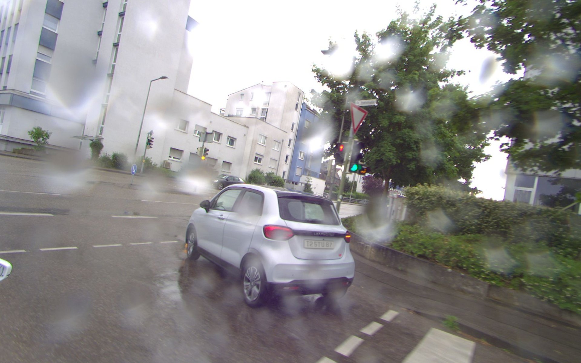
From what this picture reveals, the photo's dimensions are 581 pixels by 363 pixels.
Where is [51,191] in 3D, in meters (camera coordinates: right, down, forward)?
(-9.00, 0.05, 11.17)

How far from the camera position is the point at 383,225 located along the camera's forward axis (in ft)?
29.3

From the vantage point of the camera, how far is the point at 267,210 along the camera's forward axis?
3.98 m

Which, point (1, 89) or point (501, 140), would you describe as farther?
point (1, 89)

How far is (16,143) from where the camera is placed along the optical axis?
2605cm

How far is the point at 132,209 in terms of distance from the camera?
1086cm

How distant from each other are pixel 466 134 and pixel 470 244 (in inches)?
116

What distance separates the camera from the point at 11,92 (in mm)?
25065

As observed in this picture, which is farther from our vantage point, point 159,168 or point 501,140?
point 159,168

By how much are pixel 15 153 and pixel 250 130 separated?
25063 mm

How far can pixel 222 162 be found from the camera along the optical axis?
129ft

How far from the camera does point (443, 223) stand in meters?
8.50

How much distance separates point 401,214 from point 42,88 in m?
32.6

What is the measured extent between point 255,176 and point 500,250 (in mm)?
34433

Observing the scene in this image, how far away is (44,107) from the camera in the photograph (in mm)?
26974

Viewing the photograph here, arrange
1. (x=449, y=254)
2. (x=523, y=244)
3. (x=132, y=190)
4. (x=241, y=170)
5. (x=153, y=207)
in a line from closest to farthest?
(x=449, y=254) → (x=523, y=244) → (x=153, y=207) → (x=132, y=190) → (x=241, y=170)

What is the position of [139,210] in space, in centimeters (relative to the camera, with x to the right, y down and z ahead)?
(-566, 74, 1108)

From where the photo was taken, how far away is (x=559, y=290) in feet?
16.8

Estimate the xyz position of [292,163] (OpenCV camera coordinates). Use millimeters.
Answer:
(162, -4322, 52125)

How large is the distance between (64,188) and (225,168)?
28.1m

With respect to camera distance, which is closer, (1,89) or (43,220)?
(43,220)

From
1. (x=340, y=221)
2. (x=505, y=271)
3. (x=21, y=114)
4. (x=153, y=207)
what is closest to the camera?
(x=340, y=221)

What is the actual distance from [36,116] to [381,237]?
32.3m
